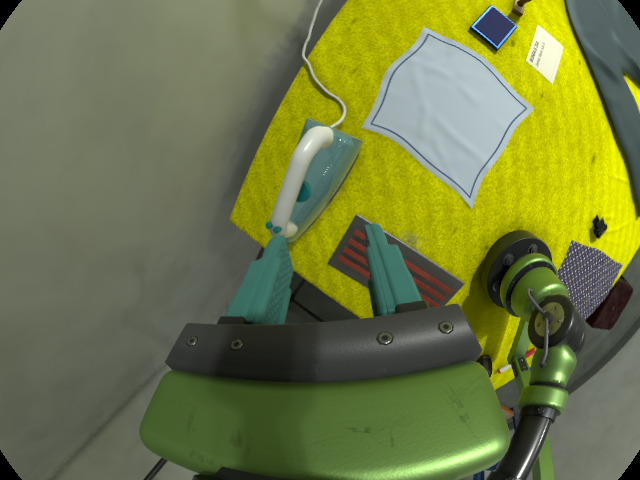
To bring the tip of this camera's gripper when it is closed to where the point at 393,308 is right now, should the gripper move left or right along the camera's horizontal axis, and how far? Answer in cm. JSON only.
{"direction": "right", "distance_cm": 2.2}

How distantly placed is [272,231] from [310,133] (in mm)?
172

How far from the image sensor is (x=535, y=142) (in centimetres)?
28.1

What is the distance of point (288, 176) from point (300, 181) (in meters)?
0.020

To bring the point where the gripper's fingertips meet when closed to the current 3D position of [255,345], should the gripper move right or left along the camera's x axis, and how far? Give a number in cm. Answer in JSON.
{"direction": "left", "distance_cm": 2.4}

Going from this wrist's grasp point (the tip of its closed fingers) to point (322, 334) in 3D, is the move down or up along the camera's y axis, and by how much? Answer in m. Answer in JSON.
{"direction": "down", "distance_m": 0.021}

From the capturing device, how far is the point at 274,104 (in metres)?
0.536

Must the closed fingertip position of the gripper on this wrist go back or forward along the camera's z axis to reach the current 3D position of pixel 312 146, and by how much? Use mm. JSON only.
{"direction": "forward", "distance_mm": 161}

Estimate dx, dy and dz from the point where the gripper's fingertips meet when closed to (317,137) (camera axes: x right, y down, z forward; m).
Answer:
(-0.008, -0.155, 0.162)

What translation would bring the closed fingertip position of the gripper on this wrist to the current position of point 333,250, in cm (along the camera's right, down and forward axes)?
(2.6, 1.8, 36.3)

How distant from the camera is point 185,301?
2.649 feet

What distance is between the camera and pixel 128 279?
1.370 feet

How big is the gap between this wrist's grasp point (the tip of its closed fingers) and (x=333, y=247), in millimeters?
361

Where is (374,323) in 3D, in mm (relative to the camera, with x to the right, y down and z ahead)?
(16, 24, 62)

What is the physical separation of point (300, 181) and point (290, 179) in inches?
0.62

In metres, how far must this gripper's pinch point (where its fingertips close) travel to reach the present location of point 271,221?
0.241

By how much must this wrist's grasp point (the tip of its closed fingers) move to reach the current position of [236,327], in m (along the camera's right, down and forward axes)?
(-0.032, 0.023, -0.085)

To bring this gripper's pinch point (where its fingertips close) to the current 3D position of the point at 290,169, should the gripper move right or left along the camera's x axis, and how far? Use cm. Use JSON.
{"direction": "left", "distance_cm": 4.8}

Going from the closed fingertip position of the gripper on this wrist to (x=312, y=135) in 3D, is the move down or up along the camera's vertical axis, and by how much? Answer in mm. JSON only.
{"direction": "up", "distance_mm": 158}

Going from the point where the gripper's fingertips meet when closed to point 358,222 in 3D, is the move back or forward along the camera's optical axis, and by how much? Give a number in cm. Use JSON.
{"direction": "forward", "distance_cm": 31.4}
